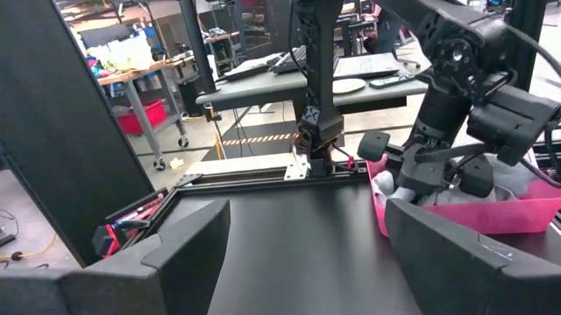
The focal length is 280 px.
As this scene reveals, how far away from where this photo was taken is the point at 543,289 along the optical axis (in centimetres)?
5.0

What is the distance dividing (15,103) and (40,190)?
16.27 inches

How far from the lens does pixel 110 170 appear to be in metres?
1.638

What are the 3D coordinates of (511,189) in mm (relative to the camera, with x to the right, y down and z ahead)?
(335, 43, 411)

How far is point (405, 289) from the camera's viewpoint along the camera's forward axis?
15.00 inches

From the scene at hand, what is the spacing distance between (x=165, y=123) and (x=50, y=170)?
1813 mm

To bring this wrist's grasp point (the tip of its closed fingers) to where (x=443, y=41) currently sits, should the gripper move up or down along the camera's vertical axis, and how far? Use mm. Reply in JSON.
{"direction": "up", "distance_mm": 153}

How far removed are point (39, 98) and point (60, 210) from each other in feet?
1.842

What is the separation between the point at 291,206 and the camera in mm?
590

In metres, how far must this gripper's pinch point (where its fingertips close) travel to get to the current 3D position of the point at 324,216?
0.447

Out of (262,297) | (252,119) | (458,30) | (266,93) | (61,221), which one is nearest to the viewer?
(458,30)

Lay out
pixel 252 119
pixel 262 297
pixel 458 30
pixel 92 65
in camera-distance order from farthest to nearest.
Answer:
1. pixel 252 119
2. pixel 92 65
3. pixel 262 297
4. pixel 458 30

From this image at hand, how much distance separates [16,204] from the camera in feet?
9.627

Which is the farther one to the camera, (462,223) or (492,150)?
(462,223)

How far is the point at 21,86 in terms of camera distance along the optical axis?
128.2 cm

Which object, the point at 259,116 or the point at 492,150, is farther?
the point at 259,116

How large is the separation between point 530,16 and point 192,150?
3.184m

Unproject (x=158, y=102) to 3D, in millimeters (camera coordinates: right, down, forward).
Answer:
(-1361, -626, 3084)

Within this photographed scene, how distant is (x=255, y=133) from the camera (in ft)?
10.794

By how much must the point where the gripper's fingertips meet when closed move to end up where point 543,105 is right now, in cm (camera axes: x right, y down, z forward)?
(26.0, -7.6, 18.2)

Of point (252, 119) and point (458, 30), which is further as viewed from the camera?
point (252, 119)

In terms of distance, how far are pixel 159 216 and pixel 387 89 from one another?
79.8cm

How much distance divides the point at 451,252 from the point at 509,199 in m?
0.445

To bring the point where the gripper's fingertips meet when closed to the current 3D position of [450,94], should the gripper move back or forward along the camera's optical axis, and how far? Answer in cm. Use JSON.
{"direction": "forward", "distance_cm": 23.5}

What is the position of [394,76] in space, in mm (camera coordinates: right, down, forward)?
(411, -310, 1047)

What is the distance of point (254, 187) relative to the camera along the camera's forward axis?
675 mm

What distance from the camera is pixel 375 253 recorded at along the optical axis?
44.3 cm
